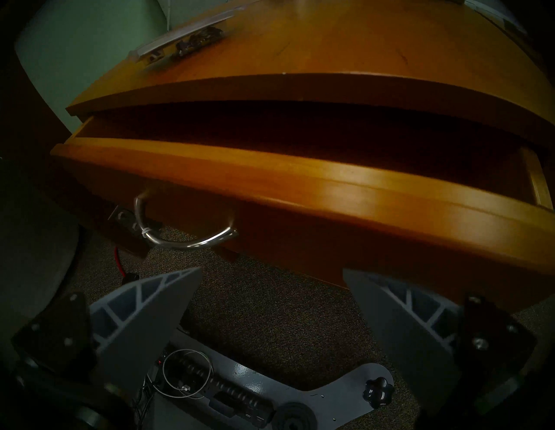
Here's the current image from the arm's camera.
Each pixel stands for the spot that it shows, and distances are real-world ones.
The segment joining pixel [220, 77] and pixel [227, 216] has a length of 0.09 meters.
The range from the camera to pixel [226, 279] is 0.70 meters.
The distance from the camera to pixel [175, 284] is 0.09 meters.
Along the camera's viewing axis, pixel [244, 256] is 0.73 meters out.
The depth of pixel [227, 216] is 0.12 meters.
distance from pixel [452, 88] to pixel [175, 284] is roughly 0.15 meters
